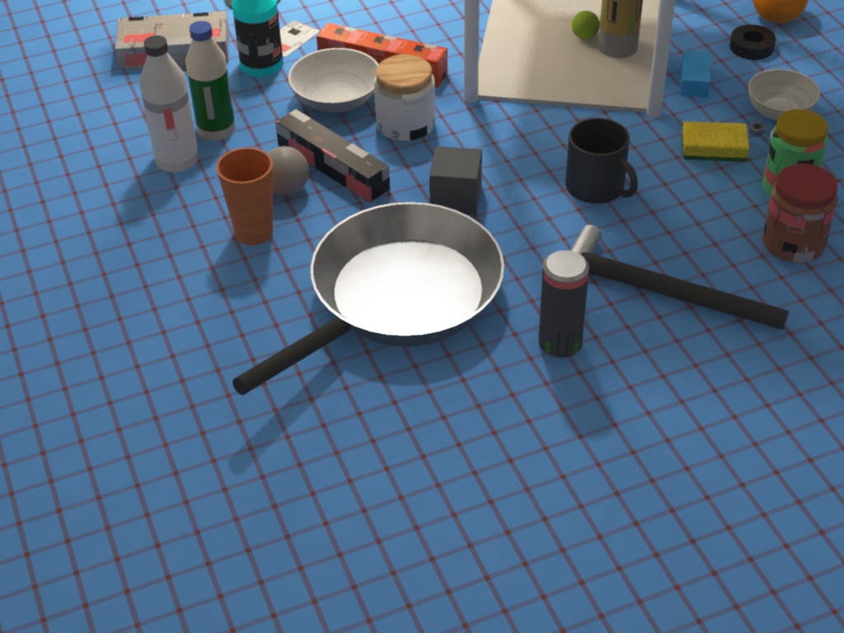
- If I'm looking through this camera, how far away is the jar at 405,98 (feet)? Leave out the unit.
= 6.2
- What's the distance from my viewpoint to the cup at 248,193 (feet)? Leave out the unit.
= 5.7
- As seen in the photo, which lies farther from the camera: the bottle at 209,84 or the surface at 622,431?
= bottle at 209,84
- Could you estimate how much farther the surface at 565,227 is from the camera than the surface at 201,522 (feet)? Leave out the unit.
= 1.1
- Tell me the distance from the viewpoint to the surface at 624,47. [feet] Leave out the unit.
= 6.8
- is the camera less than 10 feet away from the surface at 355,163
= yes
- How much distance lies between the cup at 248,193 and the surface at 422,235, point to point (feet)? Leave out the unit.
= 0.8
